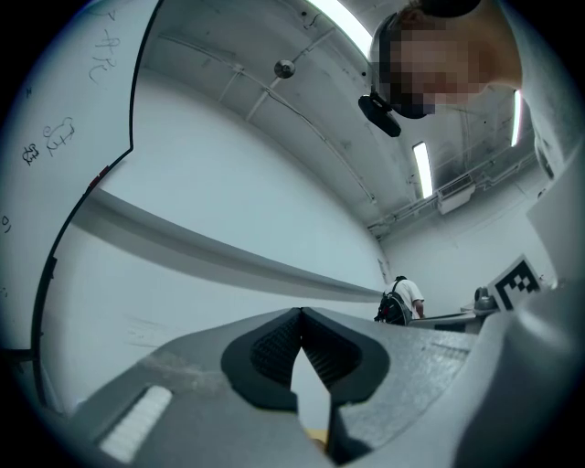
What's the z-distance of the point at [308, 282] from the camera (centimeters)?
113
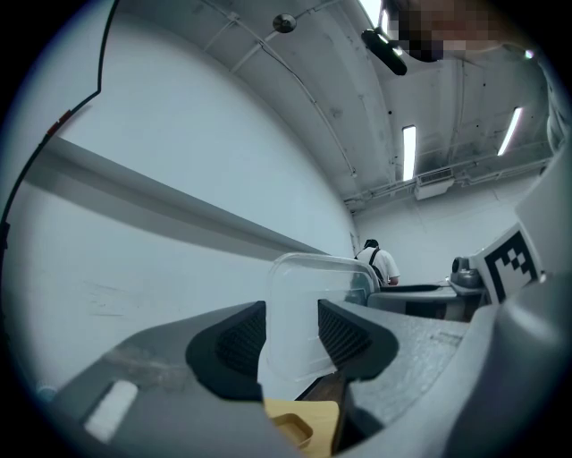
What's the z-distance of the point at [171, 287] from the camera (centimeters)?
43
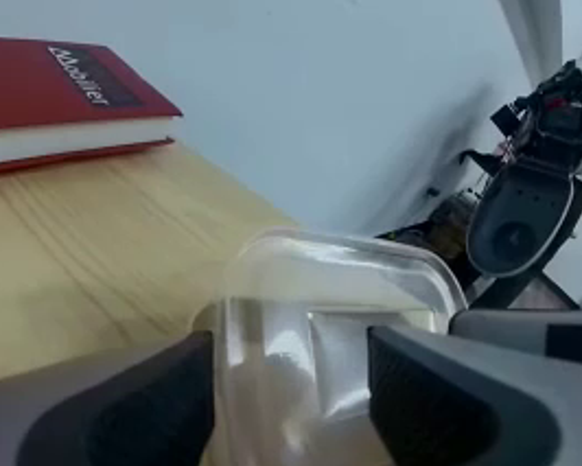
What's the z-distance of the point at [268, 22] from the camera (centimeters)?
49
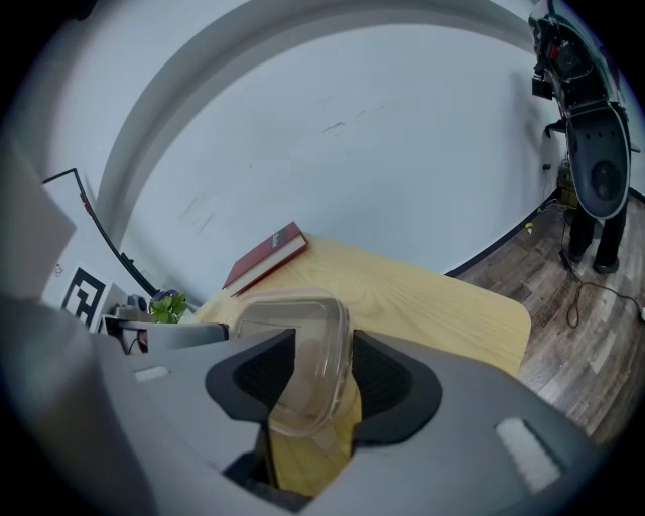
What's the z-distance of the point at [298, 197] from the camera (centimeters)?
51
